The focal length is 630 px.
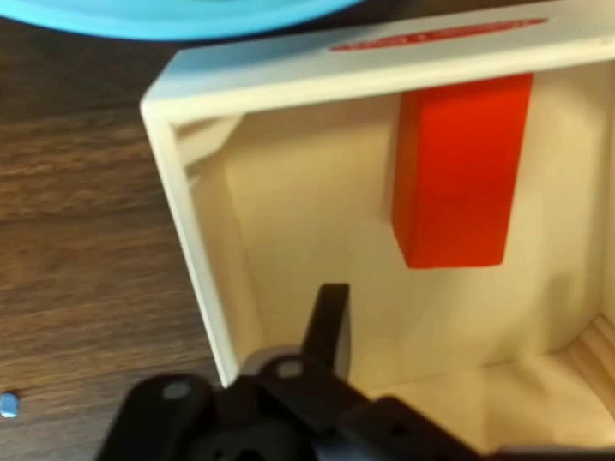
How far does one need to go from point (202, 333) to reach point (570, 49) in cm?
14.9

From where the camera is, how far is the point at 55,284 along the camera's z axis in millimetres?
209

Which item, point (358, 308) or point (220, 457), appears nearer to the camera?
point (220, 457)

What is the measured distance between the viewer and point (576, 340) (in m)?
0.22

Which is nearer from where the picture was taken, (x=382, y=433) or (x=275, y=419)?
(x=382, y=433)

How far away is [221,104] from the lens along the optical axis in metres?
0.12

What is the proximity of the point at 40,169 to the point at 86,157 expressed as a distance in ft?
0.04

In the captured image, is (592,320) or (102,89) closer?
(102,89)

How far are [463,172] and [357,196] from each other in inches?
1.60

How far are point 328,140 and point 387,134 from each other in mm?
17

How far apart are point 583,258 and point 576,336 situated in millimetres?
33

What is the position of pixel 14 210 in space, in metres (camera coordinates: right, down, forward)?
(-0.084, -0.006, 0.198)

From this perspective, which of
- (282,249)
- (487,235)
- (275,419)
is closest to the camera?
(275,419)

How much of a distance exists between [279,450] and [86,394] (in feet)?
0.43

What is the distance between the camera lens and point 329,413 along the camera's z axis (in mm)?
100

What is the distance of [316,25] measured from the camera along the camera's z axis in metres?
0.18

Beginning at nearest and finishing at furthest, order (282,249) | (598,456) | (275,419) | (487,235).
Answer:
(598,456) → (275,419) → (487,235) → (282,249)

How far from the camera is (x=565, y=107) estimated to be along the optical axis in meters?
0.18

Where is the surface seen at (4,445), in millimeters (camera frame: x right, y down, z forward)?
(-103, 74, 234)

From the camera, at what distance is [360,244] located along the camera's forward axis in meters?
0.20

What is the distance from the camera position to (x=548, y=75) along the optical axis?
18.0 centimetres

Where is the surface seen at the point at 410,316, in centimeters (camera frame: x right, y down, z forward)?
(3.5, 3.0, 21.3)

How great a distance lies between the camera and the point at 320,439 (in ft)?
0.32
